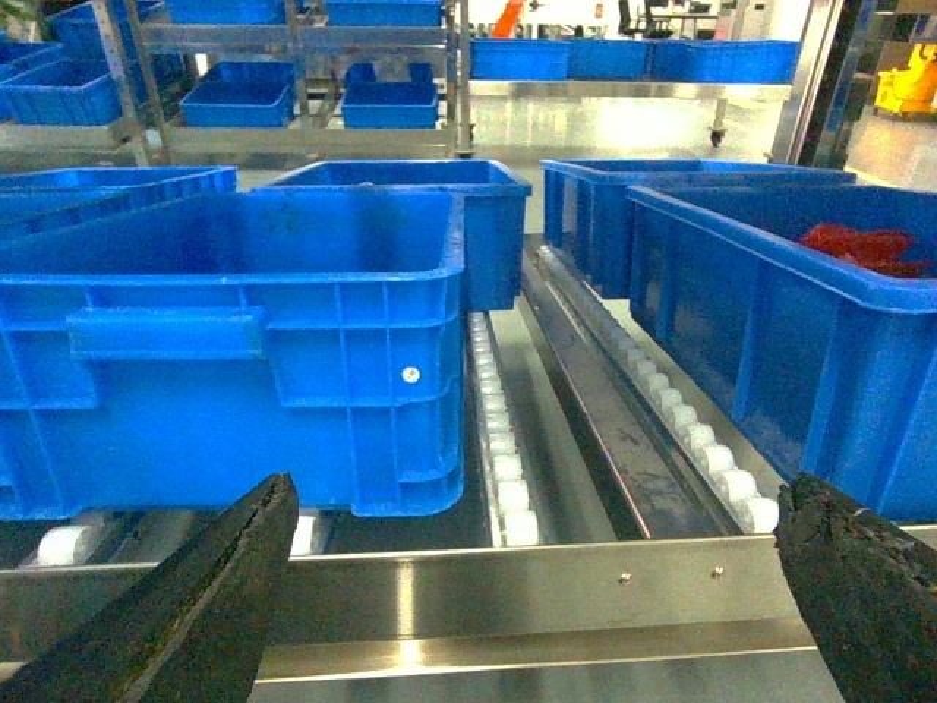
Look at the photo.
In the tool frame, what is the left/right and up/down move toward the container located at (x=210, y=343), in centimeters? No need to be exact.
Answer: left by 15, down by 8
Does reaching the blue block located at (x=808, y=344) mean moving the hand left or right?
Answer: right
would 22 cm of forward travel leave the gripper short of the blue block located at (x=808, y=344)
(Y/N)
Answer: Y
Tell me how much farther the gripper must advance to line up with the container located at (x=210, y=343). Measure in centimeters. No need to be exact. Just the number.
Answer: 20
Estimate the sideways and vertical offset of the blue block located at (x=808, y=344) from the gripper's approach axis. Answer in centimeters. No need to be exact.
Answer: right by 21, down by 11
